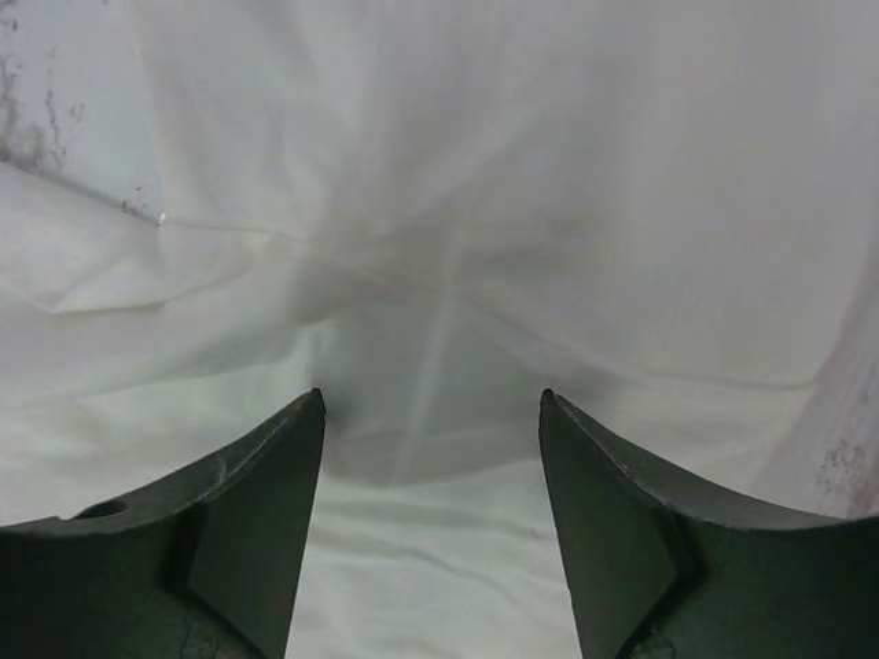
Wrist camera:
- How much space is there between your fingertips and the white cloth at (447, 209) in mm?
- 53mm
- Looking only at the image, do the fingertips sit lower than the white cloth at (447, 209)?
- yes
